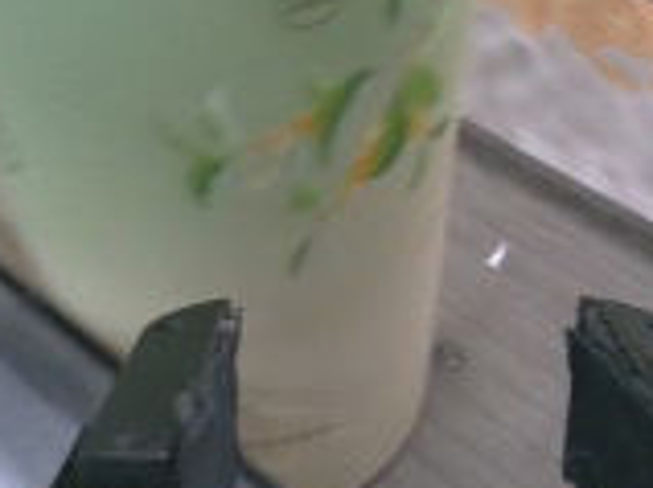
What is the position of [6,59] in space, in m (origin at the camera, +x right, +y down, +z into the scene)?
(-0.036, -0.021, 0.103)

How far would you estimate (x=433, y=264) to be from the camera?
15.8 cm

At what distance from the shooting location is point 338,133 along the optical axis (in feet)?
0.369

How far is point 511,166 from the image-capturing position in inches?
10.64

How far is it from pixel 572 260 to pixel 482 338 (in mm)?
37

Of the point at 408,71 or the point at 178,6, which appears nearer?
the point at 178,6

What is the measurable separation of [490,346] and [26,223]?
0.134 m

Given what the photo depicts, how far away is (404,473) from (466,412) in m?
0.023

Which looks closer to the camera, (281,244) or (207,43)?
(207,43)

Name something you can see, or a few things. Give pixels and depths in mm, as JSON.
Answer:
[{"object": "green bottle", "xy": [281, 96], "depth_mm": 104}]

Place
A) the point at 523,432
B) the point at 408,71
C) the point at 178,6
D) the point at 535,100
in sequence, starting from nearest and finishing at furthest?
1. the point at 178,6
2. the point at 408,71
3. the point at 523,432
4. the point at 535,100

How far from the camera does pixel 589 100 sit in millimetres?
245

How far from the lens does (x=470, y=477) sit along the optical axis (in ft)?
0.687

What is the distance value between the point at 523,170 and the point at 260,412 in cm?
14.4

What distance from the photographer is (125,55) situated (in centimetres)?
9.8

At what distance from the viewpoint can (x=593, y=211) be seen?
258 mm

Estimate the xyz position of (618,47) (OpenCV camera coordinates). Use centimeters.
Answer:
(7.3, -4.9, 22.9)

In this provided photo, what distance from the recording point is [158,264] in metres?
0.126
